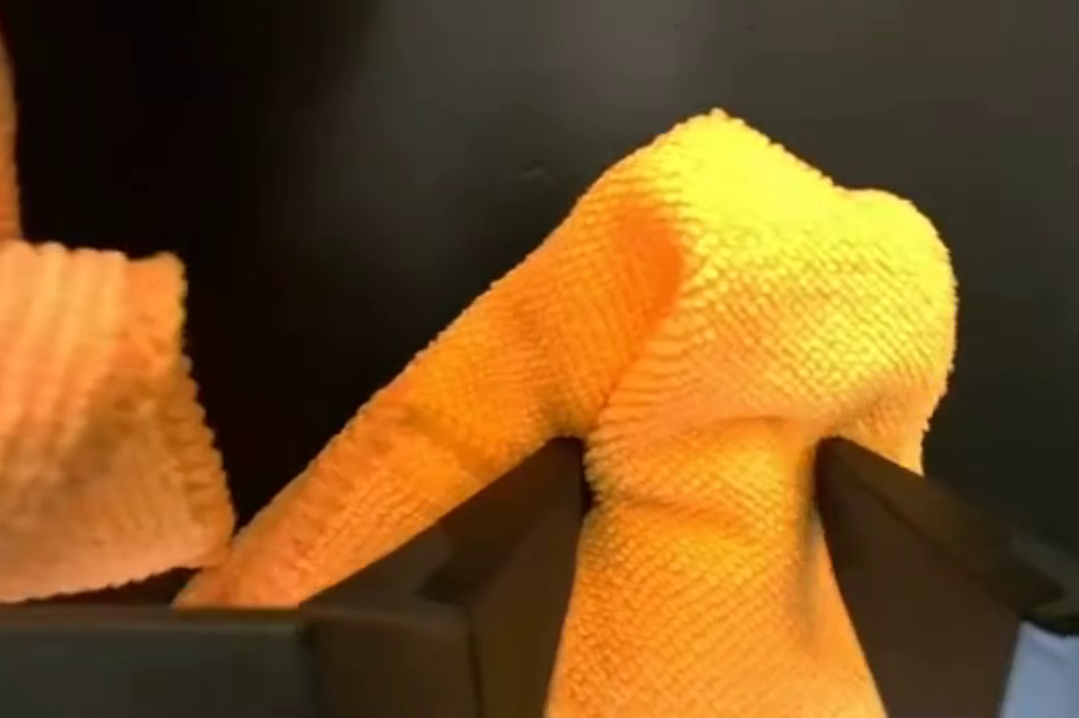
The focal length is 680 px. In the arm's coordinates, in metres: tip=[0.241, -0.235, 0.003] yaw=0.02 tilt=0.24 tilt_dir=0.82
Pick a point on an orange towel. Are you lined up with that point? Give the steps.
Orange towel: at (693, 531)
Where the gripper would land: (700, 467)
Error right in the image ≈ -0.004 m
Error up in the image ≈ -0.005 m
Image right, in the arm's axes = (cos(yaw), sin(yaw)) = (cos(0.02), sin(0.02)) = (1.000, 0.020)
Image up, in the arm's axes = (-sin(yaw), cos(yaw)) = (-0.020, 1.000)
Move = error right · image right + error up · image up = -0.004 · (1.000, 0.020) + (-0.005) · (-0.020, 1.000) = (-0.004, -0.005) m
Goal = tip + move = (0.241, -0.235) + (-0.004, -0.005) = (0.237, -0.240) m
Length of the move = √((-0.004)² + (-0.005)²) = 0.006 m
Lined up (within 0.02 m)? 0.006 < 0.02, so yes
